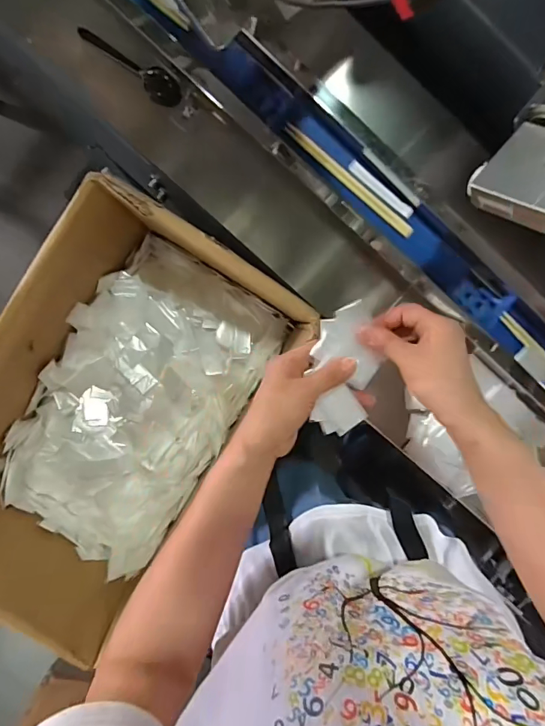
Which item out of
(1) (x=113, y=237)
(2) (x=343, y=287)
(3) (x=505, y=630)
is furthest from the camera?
(2) (x=343, y=287)

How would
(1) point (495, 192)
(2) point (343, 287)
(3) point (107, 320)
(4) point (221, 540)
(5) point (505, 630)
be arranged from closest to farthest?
(5) point (505, 630) → (1) point (495, 192) → (4) point (221, 540) → (3) point (107, 320) → (2) point (343, 287)

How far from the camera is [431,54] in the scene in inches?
19.84

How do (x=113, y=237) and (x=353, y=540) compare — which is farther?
(x=113, y=237)

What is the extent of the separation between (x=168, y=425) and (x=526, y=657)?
1.779 ft

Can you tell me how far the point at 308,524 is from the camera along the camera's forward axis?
1.474 ft

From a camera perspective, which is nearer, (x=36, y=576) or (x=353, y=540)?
(x=353, y=540)

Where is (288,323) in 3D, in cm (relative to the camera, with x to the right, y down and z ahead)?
(2.4, -6.0, 64.0)

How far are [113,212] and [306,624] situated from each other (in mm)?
471

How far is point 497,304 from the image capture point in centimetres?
53.4

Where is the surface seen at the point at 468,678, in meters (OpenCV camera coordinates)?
(0.095, 0.153, 0.208)

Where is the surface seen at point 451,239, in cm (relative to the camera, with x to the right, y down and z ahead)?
(22.3, -15.4, 53.2)

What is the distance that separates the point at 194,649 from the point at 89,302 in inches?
18.39

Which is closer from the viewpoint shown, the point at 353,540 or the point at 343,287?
the point at 353,540

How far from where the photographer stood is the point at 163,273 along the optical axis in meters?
0.66

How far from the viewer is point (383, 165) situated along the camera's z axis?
502 mm

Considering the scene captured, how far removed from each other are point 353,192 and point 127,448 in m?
0.51

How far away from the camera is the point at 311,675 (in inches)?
8.22

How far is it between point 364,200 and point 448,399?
0.920 ft

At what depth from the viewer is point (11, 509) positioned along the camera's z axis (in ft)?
2.11

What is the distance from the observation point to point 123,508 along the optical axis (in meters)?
0.68

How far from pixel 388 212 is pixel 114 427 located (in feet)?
1.68

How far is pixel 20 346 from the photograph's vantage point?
526 millimetres
